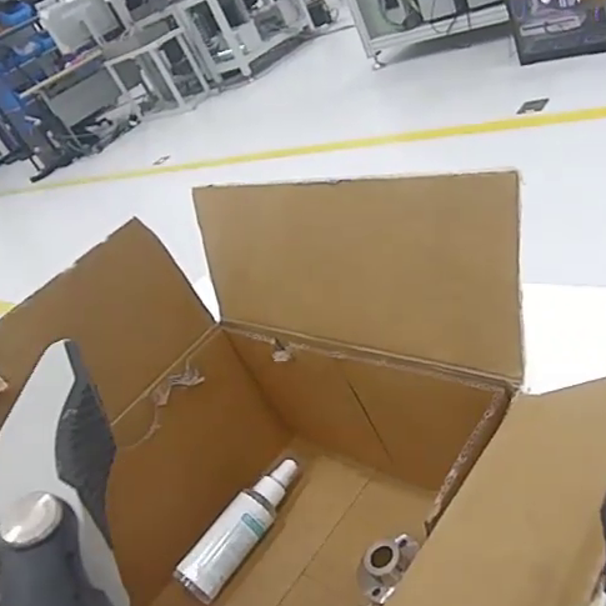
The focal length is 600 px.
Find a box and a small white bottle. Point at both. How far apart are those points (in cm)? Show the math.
Box: at (366, 341), depth ≈ 42.4 cm
Small white bottle: at (244, 524), depth ≈ 51.7 cm
Offset in the image plane ≈ 19.4 cm
Depth offset = 51.7 - 42.4 = 9.3 cm
Straight-line distance = √(offset in the image plane² + depth offset²) = √(19.4² + 9.3²) = 21.5 cm
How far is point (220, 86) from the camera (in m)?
5.111
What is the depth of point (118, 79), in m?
5.174
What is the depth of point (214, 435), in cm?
54.7
